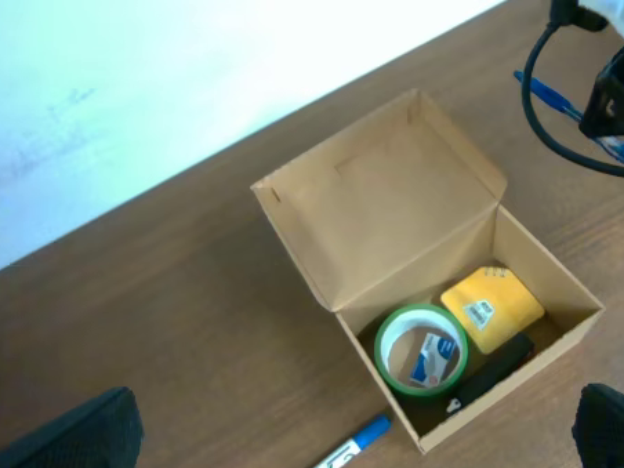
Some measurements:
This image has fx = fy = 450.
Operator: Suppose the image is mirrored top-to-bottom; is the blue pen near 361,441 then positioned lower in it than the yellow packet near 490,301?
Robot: no
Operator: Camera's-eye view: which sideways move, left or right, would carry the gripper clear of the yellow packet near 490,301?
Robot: left
